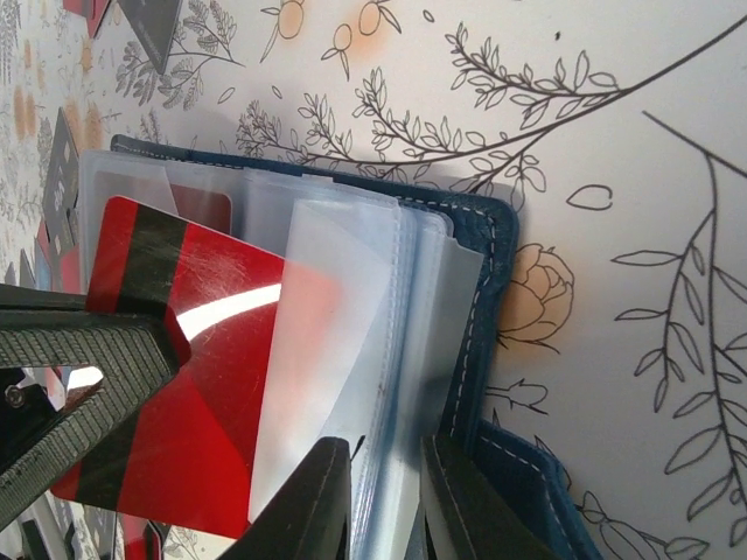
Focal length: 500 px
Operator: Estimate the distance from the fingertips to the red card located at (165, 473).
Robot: 68 mm
